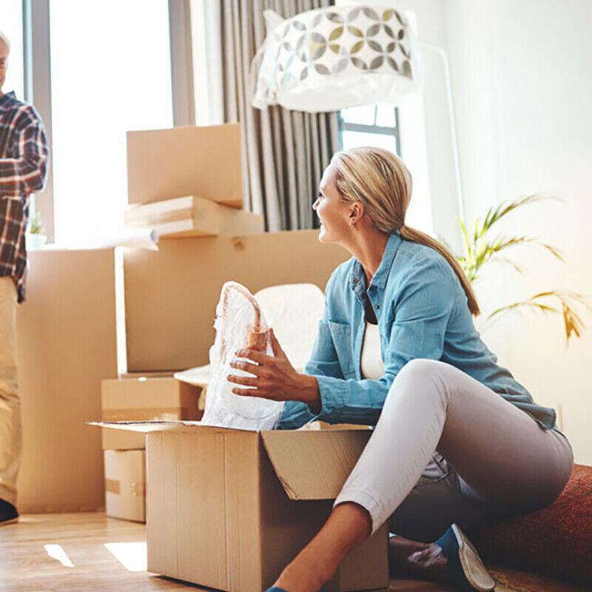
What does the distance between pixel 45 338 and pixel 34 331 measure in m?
0.04

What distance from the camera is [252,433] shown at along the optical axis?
1.29m

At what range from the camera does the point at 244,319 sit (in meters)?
1.40

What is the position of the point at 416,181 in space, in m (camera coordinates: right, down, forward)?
(0.54, -0.52, 4.01)

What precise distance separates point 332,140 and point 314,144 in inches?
3.3

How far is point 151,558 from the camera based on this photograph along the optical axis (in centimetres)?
154

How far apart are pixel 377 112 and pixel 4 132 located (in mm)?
2021

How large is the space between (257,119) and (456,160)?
2.91 feet

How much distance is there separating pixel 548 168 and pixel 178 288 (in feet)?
4.62

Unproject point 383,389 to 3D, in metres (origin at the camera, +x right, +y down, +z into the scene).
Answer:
(0.13, 0.14, 1.29)

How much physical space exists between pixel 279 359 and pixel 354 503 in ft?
0.71

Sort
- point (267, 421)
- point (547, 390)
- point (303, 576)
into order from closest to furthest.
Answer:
point (303, 576)
point (267, 421)
point (547, 390)

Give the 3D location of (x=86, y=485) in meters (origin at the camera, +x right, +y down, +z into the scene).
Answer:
(-0.63, 0.57, 2.66)

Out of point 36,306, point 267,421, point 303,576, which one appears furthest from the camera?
point 36,306

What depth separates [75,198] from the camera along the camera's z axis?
3.53 metres

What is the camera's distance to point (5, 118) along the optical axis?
2561 millimetres

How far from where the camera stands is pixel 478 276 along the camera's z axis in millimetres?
3289

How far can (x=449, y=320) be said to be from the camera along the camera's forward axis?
4.53 ft

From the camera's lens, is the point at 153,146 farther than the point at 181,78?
No

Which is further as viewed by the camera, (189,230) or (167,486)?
(189,230)

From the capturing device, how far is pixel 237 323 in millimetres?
1424

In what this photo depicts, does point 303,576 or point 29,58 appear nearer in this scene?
point 303,576

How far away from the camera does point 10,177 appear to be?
2.48 meters
